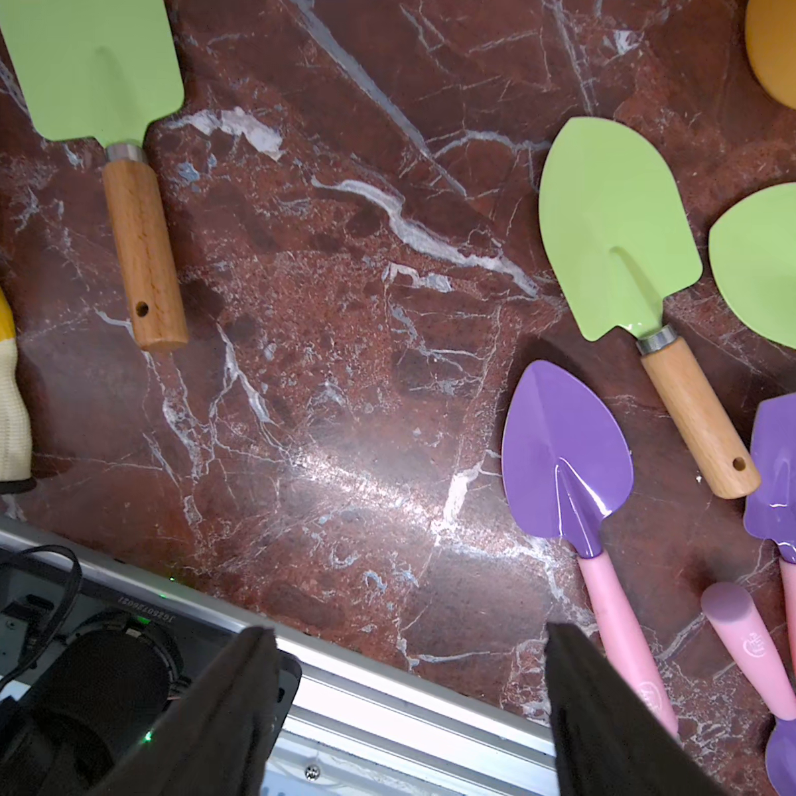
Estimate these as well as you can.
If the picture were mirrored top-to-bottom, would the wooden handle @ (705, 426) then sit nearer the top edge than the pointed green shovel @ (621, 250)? yes
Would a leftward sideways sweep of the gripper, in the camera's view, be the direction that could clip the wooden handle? no
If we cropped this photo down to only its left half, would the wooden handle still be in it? no
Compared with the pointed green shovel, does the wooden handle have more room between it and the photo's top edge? yes
